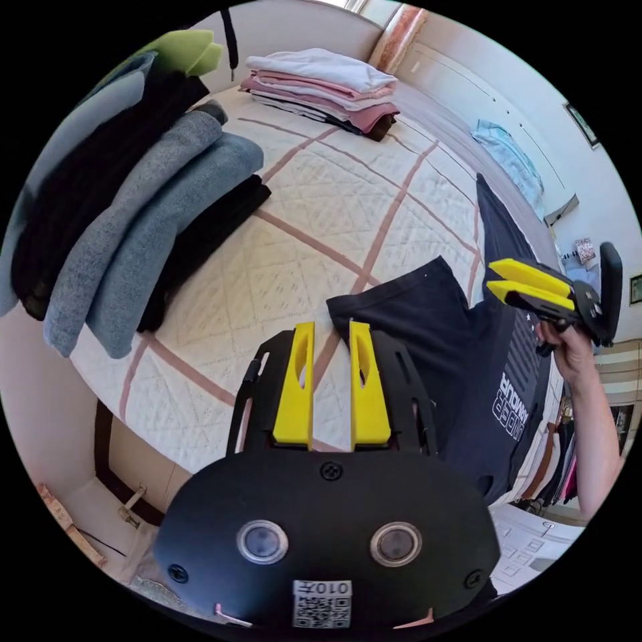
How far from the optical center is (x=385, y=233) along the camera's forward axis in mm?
207

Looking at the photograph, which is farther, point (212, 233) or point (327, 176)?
point (327, 176)

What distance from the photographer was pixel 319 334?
0.17 metres

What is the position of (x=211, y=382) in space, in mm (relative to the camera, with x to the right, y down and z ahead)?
(-100, 50, 147)

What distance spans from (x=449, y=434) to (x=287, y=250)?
29.7 cm

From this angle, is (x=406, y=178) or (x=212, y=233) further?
(x=406, y=178)

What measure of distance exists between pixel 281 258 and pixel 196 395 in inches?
6.09

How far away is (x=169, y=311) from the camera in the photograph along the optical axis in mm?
146

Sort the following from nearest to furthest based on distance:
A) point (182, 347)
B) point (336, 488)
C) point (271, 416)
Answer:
point (336, 488) < point (271, 416) < point (182, 347)

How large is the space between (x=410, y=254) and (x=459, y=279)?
0.09 m

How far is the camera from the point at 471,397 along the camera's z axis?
0.654ft

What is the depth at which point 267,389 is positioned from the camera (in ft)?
0.25

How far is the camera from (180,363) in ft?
0.47

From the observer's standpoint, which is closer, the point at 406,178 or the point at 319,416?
the point at 319,416

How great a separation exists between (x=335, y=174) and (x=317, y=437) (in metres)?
0.32

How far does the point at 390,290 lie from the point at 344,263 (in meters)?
0.06

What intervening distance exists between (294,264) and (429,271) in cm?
16.8

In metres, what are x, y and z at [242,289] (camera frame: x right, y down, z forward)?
(-0.075, -0.035, 0.164)

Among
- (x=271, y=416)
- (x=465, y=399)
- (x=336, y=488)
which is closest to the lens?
(x=336, y=488)

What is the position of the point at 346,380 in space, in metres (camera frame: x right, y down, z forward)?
(0.022, 0.051, 0.173)

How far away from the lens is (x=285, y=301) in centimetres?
17.1

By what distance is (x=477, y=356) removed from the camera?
20.6 cm

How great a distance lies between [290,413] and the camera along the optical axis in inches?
2.69
